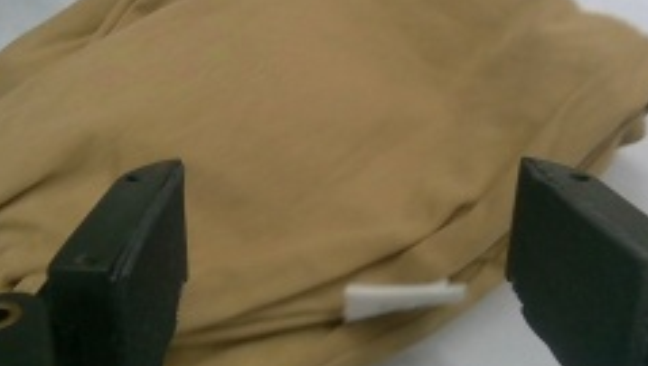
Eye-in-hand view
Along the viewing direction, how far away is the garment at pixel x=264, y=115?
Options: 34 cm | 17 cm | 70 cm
17 cm
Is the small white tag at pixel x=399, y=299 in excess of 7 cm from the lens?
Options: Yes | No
Yes
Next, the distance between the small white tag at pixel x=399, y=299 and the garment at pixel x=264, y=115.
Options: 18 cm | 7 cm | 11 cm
7 cm
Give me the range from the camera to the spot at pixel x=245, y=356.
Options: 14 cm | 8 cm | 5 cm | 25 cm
14 cm
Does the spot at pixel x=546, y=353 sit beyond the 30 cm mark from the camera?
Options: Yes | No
No
